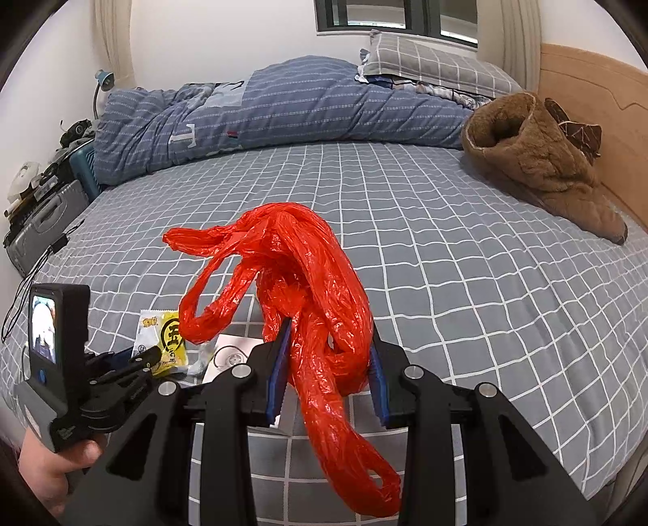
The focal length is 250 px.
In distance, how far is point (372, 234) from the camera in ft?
1.136

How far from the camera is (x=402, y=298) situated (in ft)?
0.843

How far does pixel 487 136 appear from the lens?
0.448 m

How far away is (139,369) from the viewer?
0.518ft

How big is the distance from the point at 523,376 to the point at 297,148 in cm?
77.1

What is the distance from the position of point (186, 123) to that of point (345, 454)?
0.951m

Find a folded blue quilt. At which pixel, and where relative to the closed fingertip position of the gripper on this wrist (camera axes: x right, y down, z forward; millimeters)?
(283,109), offset (-139, -499, 508)

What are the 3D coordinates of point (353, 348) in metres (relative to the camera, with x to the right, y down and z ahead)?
(0.010, 0.034, 0.096)

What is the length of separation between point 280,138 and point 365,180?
0.375m

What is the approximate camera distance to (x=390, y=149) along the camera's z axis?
66.9cm

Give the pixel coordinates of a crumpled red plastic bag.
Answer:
(308, 283)

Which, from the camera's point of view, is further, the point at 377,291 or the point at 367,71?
the point at 367,71

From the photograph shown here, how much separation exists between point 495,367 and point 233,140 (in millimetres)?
853

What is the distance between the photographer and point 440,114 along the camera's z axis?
628mm

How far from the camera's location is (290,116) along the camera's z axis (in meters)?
0.649

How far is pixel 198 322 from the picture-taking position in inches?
4.49

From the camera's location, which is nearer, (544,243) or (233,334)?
(233,334)

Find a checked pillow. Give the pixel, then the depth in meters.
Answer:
[429,64], 0.594 meters

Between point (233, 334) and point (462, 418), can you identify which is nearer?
point (462, 418)

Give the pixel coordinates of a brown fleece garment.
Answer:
(538, 162)

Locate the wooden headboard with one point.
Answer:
(599,109)

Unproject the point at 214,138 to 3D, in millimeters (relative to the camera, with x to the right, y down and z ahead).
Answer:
(-378, -413, 684)
